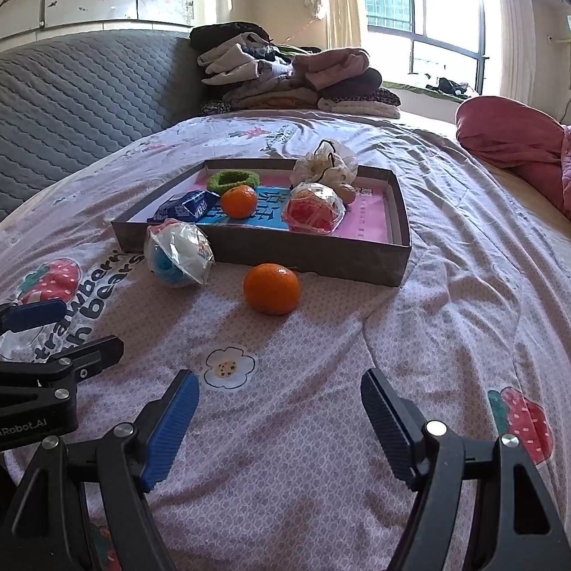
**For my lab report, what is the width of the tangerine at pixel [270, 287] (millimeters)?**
About 38 mm

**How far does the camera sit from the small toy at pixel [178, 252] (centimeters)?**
About 18.1 cm

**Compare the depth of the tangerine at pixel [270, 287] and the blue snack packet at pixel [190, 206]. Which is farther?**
The blue snack packet

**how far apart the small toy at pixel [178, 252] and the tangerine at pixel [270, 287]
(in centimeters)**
About 7.0 cm

